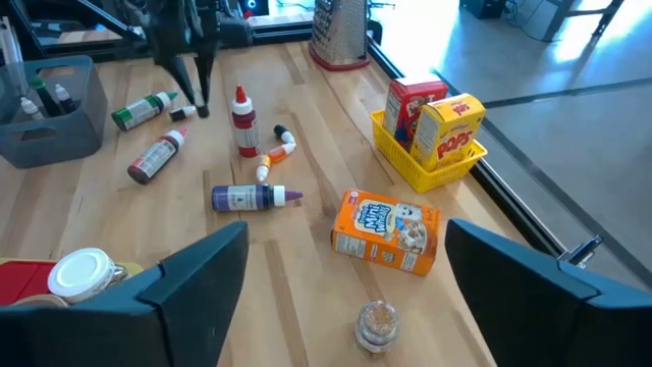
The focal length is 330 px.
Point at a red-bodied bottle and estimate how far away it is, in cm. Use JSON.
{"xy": [248, 139], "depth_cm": 50.6}
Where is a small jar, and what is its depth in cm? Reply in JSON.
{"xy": [377, 324], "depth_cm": 30.2}
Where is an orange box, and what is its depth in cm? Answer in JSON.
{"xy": [385, 228], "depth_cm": 39.2}
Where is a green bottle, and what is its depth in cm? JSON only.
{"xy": [129, 116], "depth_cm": 55.9}
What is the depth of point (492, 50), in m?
2.756
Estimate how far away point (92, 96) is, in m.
0.534
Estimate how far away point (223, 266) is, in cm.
8.4
